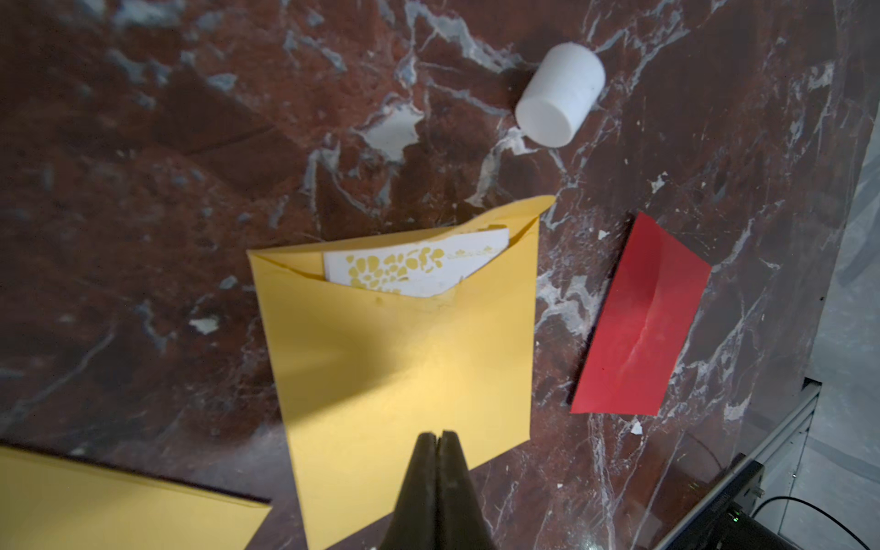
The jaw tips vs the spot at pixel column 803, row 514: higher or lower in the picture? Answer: higher
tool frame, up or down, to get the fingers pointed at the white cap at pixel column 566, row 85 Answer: up
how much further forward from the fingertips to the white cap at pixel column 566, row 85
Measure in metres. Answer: 0.057
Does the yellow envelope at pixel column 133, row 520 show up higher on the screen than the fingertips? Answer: no
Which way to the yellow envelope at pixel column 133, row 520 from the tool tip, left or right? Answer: left
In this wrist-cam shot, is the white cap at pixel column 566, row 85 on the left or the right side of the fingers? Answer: right
